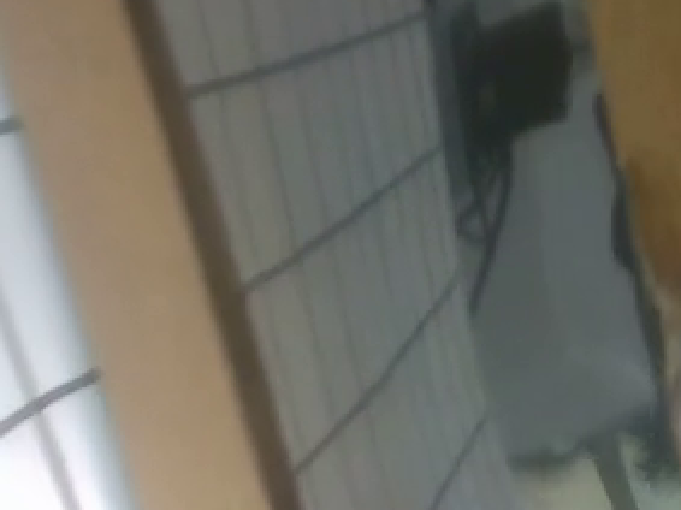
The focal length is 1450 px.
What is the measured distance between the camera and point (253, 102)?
0.25 meters

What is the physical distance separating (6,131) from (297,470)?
0.282ft

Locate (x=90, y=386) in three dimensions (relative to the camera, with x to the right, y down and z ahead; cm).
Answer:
(-5.0, 2.6, 29.1)

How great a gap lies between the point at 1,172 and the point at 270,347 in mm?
64

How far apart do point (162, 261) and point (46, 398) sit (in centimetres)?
3.9

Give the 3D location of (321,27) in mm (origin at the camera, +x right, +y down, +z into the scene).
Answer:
(-3, -37, 241)

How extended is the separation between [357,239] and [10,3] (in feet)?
0.24

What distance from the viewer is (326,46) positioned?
242 millimetres

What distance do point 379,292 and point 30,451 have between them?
75 mm

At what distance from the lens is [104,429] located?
0.958 feet

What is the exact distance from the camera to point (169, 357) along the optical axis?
26.8 centimetres

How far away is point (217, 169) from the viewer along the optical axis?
0.26m

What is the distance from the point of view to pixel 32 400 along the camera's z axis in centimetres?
27.6

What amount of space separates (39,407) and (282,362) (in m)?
0.05

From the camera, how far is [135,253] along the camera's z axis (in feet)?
0.87

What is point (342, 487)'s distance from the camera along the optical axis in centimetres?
26.2

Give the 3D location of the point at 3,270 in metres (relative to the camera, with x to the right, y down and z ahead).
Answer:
(-0.063, 0.003, 0.277)

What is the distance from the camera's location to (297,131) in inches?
9.76
